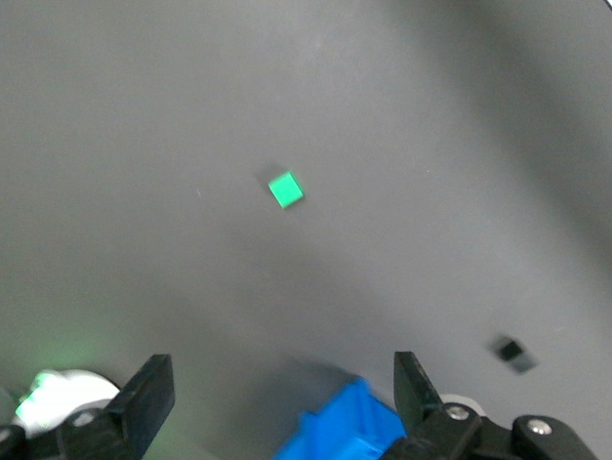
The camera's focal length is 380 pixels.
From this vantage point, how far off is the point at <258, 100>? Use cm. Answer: 53.1 centimeters.
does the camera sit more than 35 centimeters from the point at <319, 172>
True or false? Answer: True.
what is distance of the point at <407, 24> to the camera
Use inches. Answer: 19.6 inches.
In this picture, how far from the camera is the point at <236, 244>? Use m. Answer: 0.589 meters.
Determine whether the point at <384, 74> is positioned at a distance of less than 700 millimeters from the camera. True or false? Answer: True.
